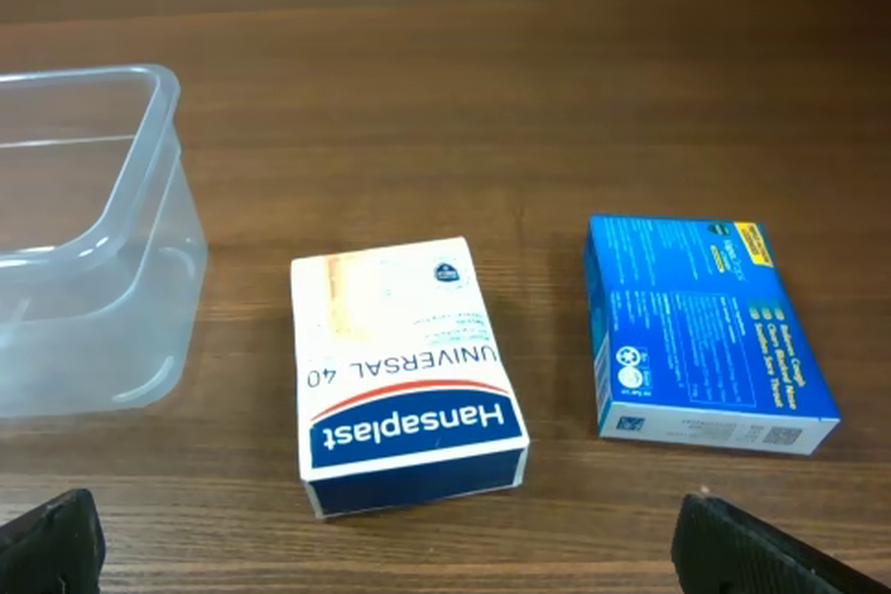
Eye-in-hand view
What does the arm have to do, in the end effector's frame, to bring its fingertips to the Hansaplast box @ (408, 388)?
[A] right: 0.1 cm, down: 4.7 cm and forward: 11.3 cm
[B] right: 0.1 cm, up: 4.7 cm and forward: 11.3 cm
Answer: A
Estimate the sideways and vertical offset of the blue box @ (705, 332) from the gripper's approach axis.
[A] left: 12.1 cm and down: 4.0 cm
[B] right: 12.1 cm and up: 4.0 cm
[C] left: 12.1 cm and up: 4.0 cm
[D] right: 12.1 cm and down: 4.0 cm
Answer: D
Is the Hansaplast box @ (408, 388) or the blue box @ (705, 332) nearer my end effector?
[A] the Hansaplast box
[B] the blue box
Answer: A
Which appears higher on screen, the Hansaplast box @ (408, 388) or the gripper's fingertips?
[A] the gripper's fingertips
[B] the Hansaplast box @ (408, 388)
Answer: B
